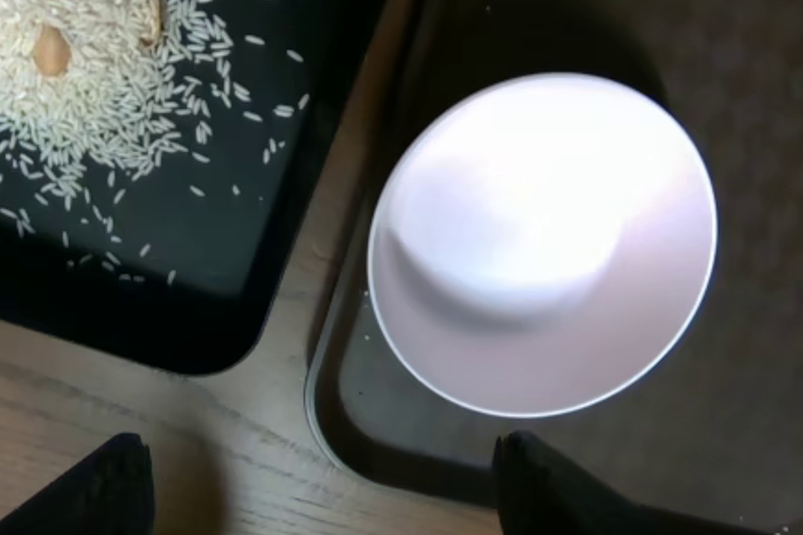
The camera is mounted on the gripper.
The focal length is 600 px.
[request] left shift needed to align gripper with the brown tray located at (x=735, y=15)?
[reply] Nope.
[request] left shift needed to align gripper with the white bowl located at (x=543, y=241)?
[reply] Nope.
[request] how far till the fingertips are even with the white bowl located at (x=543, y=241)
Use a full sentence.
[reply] Moving straight along its axis, the tool tip reaches the level of the white bowl located at (x=543, y=241) after 15 cm.
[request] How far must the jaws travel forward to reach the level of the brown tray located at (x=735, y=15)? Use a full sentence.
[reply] Measured along the approach axis, the fingertips are short of the brown tray located at (x=735, y=15) by 18 cm.
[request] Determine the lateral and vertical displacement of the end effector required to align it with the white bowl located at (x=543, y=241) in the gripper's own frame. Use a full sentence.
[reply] The alignment correction needed for the white bowl located at (x=543, y=241) in the gripper's frame is 9 cm right and 3 cm down.
